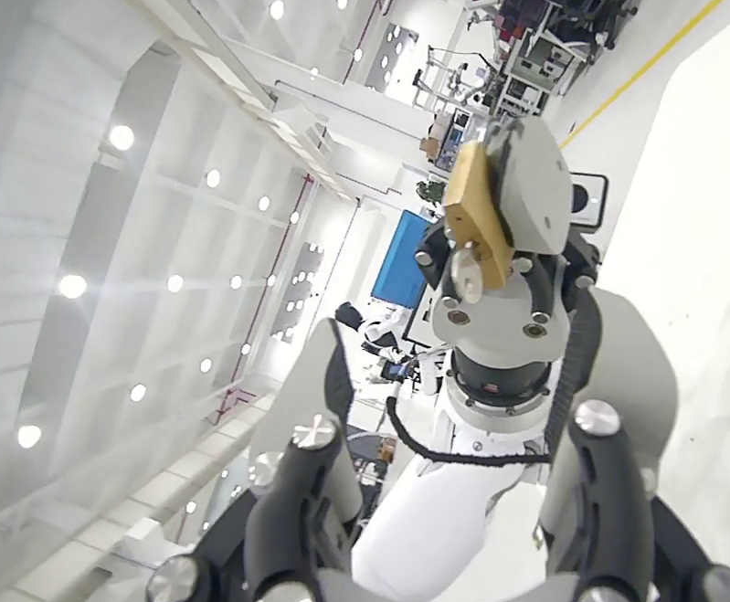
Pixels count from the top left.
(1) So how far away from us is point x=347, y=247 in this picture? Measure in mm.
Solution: Approximately 7337 mm
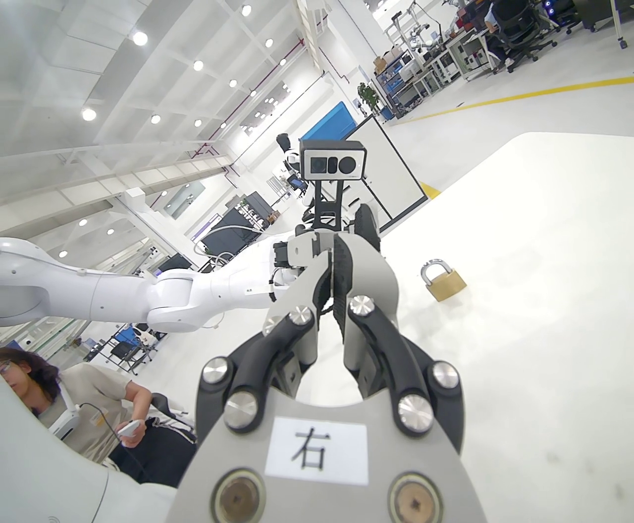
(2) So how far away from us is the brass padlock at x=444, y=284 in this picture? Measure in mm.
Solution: Approximately 319 mm
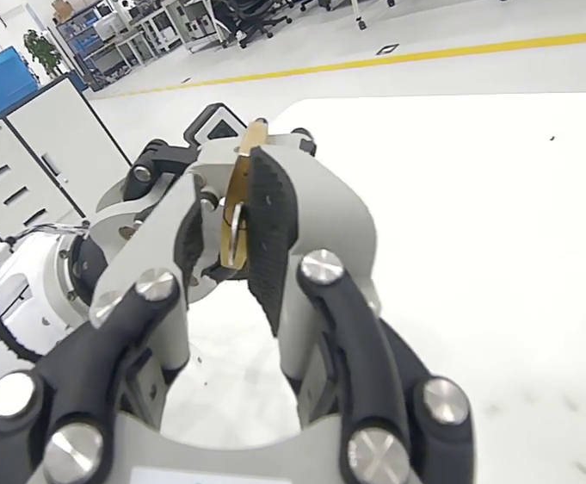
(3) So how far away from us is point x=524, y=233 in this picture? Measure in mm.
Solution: Approximately 352 mm
